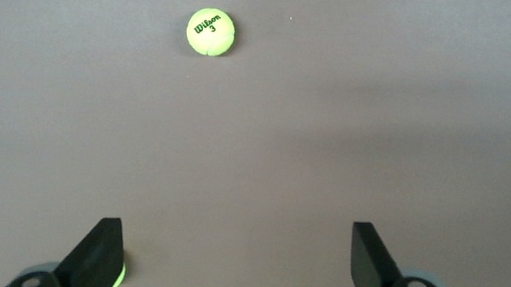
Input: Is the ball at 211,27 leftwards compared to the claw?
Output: yes
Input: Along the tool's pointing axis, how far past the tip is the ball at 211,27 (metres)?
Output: 0.389 m.
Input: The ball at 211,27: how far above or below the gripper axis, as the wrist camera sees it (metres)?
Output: About 0.125 m up.
